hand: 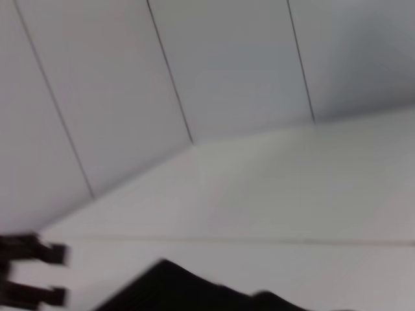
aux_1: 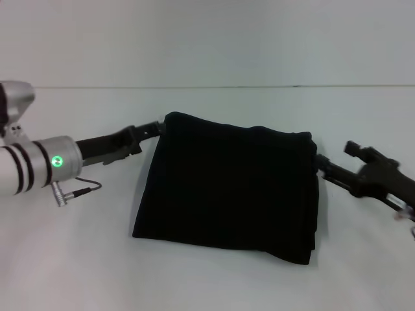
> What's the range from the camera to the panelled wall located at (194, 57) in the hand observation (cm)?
I'd say 110cm.
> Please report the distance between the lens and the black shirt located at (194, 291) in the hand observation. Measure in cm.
Looks like 41cm.
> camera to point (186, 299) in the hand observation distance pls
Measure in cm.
It's roughly 40cm from the lens.
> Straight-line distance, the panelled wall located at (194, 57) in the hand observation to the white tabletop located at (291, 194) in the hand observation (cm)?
I'd say 61cm.
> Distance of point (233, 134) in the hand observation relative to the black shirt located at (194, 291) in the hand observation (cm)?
About 76cm, straight-line.
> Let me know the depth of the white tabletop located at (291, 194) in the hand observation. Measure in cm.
62cm.
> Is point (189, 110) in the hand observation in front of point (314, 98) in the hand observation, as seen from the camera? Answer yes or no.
No
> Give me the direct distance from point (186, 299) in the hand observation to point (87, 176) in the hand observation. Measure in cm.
roughly 60cm
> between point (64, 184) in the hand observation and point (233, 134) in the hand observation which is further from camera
point (233, 134) in the hand observation
